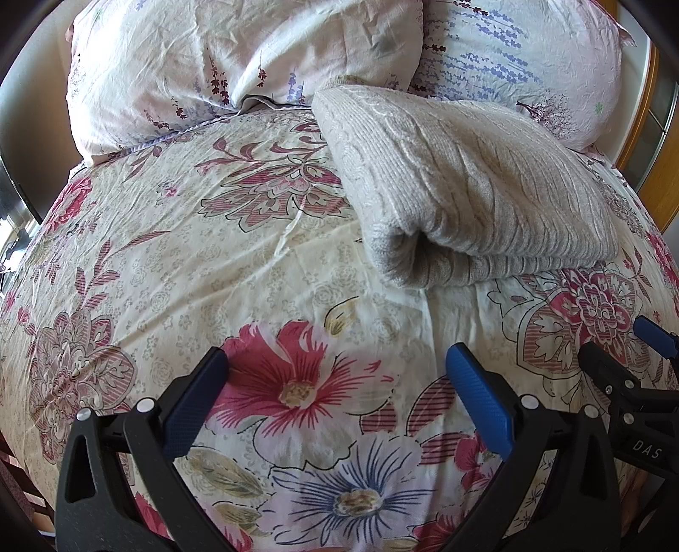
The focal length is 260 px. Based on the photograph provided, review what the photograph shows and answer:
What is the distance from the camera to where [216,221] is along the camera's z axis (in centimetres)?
16.0

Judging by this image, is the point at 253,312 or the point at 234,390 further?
the point at 253,312

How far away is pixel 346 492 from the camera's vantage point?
3.09 inches

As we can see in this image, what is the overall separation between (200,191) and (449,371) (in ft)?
0.69

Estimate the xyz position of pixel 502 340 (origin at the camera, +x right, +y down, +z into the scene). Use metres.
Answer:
(0.086, 0.033, 0.114)

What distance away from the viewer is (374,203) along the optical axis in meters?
0.10

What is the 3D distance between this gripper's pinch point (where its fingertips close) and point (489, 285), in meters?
0.09

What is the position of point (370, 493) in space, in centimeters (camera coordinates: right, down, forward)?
(1.3, 8.7, 7.8)

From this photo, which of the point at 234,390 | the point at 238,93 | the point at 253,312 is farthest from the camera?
the point at 238,93

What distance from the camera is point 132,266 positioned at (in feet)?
0.45

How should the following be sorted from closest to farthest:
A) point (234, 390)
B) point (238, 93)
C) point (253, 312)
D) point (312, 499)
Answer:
point (312, 499) → point (234, 390) → point (253, 312) → point (238, 93)

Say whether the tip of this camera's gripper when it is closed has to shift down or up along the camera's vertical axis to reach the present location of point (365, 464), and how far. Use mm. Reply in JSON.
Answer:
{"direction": "down", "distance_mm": 40}

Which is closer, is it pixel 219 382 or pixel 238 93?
pixel 219 382

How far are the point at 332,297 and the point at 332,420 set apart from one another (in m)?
0.06

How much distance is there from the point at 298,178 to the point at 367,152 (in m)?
0.10

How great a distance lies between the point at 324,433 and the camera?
9.3 cm

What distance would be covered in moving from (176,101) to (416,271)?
325 mm

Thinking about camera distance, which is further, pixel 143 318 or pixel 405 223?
pixel 143 318

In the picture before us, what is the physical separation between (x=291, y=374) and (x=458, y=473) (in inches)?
3.43

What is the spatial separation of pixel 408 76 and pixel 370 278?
0.880 feet

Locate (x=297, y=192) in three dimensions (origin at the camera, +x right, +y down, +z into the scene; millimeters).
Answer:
(-29, -60, 175)

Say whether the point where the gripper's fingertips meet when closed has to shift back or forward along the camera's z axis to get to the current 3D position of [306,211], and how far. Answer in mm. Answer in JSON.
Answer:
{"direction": "forward", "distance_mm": 32}

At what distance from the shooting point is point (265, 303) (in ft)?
0.41

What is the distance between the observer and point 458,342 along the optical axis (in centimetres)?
10.5

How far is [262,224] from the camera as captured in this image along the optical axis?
0.16 metres

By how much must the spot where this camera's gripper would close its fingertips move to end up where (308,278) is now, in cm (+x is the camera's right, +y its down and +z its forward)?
(-1.5, -3.5, 0.3)

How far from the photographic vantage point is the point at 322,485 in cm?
8.0
